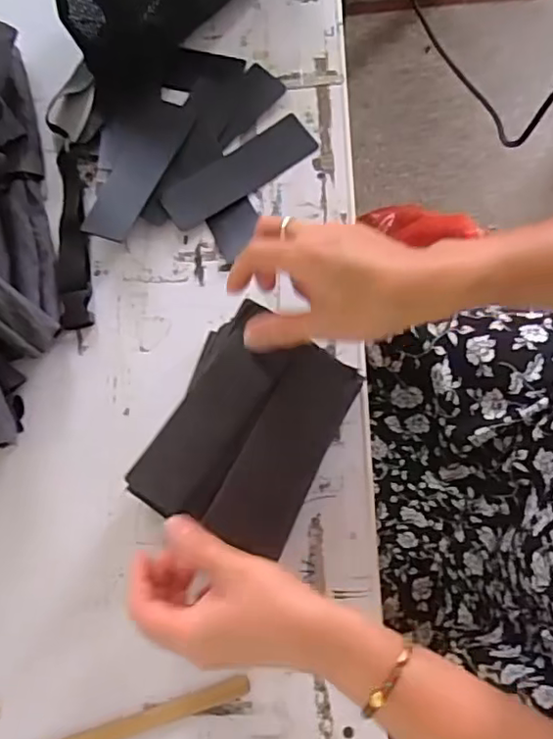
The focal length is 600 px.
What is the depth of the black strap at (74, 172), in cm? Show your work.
Opposite edges: (69, 77), (86, 328)
True span ≈ 22.8 cm
Span in pixels = √((86 - 69)² + (328 - 77)²) = 252 px
Depth = focal length × true span / span in pixels = 600 × 22.8 / 252 = 54.3 cm
